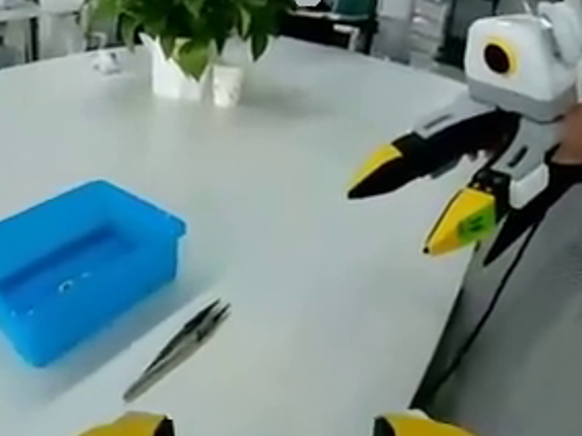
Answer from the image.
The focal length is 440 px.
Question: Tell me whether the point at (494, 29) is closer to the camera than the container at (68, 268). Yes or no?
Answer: Yes.

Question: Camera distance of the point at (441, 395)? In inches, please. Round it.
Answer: About 13 inches.

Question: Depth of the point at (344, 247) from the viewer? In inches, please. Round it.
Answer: About 18 inches.

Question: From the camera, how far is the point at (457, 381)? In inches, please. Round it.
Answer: About 13 inches.

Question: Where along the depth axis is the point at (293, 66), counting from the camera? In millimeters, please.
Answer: About 1297 millimeters.

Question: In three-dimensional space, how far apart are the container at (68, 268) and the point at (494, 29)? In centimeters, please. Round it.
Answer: About 39 centimeters.

